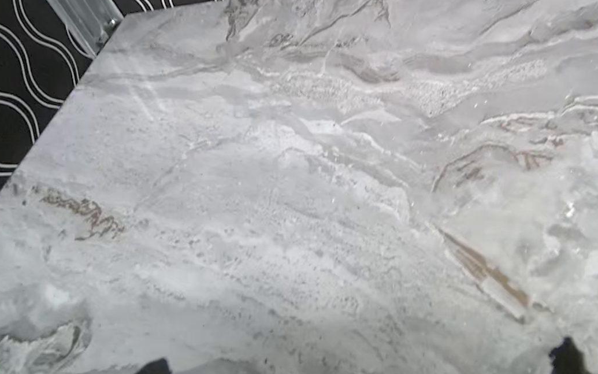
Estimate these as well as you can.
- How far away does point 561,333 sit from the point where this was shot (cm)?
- around 14.2 cm
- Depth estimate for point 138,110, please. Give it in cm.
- around 32.6 cm
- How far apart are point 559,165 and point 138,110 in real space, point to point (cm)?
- around 29.8 cm
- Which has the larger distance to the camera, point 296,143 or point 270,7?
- point 270,7
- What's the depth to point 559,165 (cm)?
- around 18.6 cm
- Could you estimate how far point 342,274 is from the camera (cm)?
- around 18.8 cm
